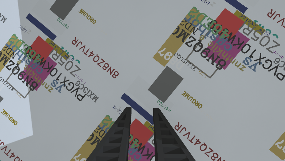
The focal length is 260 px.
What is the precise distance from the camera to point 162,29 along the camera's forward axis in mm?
160

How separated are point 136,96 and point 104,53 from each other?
0.034 meters

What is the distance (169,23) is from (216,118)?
0.065 metres

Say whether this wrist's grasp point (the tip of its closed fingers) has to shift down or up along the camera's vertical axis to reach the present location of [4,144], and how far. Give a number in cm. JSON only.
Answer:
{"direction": "down", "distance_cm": 2.5}

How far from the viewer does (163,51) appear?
0.523 feet

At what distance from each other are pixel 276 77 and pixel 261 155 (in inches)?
1.80

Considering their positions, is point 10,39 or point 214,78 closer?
point 214,78

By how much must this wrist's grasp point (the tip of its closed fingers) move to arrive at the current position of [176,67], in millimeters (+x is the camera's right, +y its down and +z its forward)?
(21, -26, 7)

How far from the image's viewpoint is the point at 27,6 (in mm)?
176

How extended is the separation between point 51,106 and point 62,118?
1.1cm

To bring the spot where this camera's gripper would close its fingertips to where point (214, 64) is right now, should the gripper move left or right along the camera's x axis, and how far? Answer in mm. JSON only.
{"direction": "right", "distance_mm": 43}

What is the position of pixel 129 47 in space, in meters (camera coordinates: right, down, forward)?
(-0.009, -0.021, 0.163)

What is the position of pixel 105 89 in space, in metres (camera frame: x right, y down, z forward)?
(-0.024, 0.005, 0.164)

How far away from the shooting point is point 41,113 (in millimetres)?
170

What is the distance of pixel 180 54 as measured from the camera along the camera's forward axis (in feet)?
0.517

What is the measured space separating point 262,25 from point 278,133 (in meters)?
0.063

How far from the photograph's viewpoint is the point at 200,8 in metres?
0.157

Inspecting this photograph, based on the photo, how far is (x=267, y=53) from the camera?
0.491 feet

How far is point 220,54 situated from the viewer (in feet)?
0.504

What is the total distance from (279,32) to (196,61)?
50 millimetres

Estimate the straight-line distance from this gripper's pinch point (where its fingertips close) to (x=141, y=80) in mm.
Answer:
20

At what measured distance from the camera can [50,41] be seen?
0.172 metres

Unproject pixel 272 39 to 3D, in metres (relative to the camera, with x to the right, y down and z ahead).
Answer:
(0.075, -0.024, 0.150)
